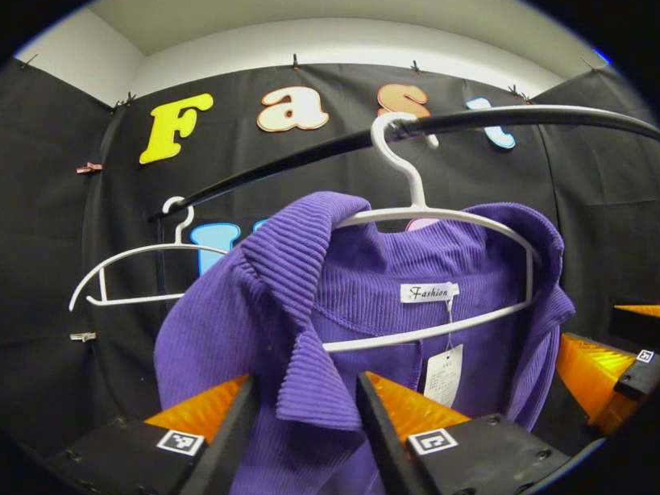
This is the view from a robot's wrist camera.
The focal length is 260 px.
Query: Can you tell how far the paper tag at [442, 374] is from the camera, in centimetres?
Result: 18.5
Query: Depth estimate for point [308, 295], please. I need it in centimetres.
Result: 11.3
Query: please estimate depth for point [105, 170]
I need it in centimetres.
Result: 67.7
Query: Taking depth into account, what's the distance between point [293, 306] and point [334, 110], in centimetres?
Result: 85.4
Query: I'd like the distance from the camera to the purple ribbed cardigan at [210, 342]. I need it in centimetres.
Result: 12.4
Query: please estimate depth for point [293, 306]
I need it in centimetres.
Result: 11.1
